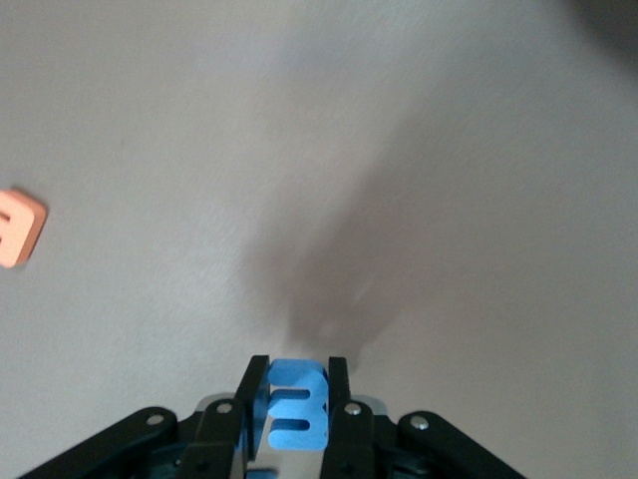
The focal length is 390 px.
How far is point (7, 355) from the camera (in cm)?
19.4
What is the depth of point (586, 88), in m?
0.158
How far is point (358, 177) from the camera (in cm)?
16.8
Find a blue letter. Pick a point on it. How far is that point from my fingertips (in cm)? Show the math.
Where the fingertips would meet: at (297, 389), depth ≈ 16.4 cm
Blue letter: at (296, 404), depth ≈ 14.5 cm
Ahead = object depth - fingertip depth = 14.5 - 16.4 = -1.9 cm
Right of the fingertips ≈ 0.1 cm
Down from the fingertips ≈ -0.2 cm
Straight-line distance = sqrt(ahead^2 + right^2 + down^2) = sqrt((-1.9)^2 + 0.1^2 + (-0.2)^2) = 1.9 cm
